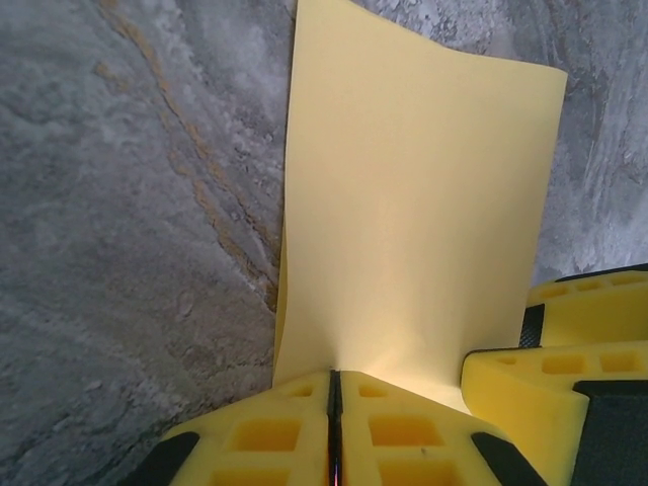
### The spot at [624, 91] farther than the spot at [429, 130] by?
9.6 centimetres

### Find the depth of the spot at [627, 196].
24.1 centimetres

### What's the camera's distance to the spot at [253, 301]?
7.5 centimetres

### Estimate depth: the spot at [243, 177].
6.8 centimetres

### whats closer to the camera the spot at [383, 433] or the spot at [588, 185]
the spot at [383, 433]

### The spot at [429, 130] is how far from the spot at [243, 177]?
5.1 centimetres

